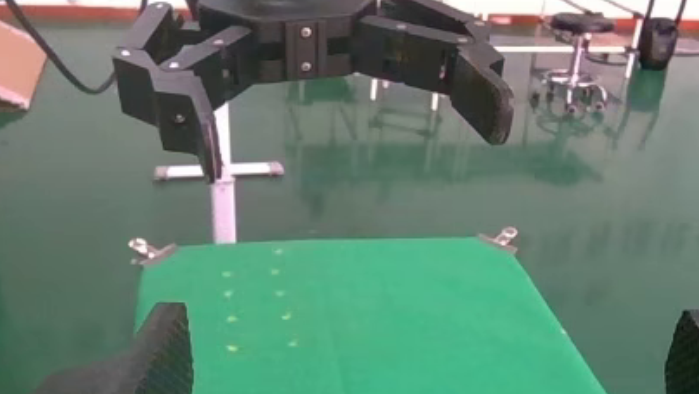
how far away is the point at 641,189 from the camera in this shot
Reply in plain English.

I'd say 3.10 m.

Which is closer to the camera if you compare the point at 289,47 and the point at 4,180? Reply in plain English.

Should be the point at 289,47.

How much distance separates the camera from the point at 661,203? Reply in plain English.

About 3.00 m.

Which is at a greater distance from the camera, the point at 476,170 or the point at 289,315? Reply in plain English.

The point at 476,170, I'd say.

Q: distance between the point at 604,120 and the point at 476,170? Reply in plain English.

roughly 0.91 m

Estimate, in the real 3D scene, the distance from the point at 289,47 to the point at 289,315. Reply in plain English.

Around 0.79 m.

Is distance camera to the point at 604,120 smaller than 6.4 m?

yes

